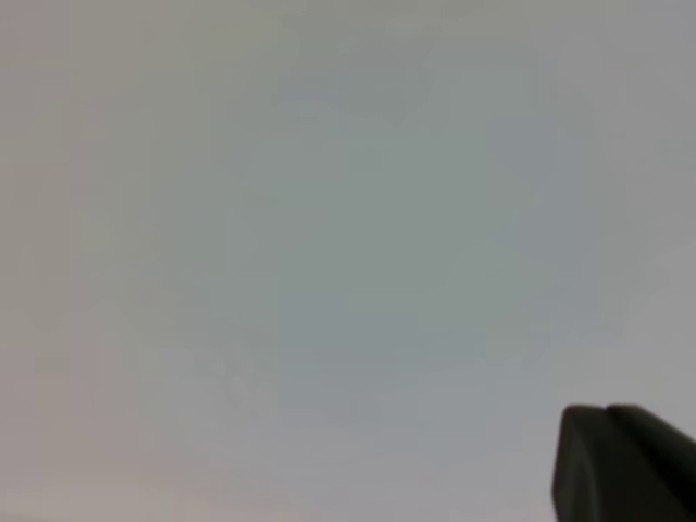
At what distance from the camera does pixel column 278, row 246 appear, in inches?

around 18.1 in

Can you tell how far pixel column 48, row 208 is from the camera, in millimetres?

around 471 mm

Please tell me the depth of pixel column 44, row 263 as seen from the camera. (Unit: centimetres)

around 48.3 cm

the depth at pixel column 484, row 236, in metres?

around 0.442 m

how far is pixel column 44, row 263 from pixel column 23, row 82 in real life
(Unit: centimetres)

around 12.6 cm

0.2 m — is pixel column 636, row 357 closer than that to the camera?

no

